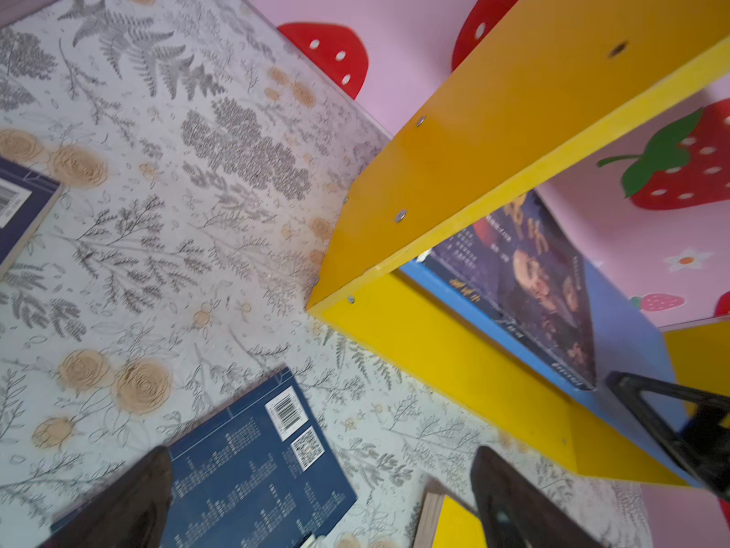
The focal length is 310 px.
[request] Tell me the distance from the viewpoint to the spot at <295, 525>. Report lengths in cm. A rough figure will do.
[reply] 23 centimetres
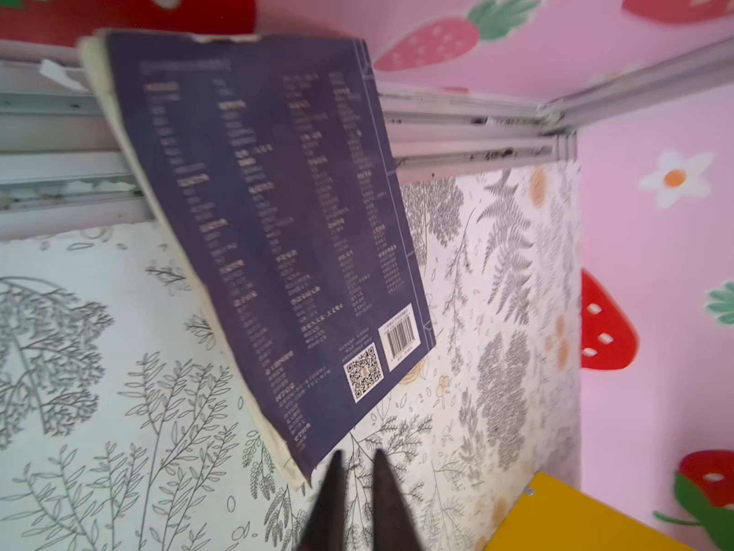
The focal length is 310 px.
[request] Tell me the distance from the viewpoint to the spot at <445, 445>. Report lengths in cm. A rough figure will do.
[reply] 26 centimetres
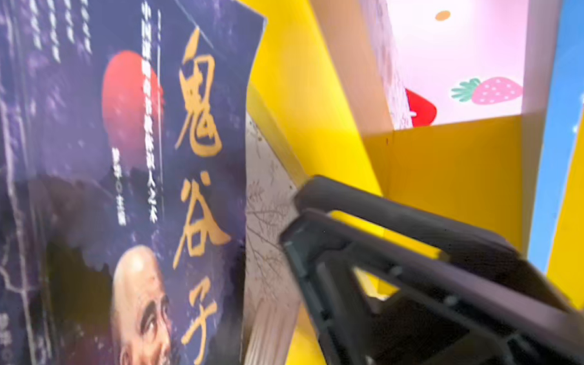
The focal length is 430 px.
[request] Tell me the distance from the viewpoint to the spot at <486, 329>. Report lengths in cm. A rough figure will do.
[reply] 14 centimetres
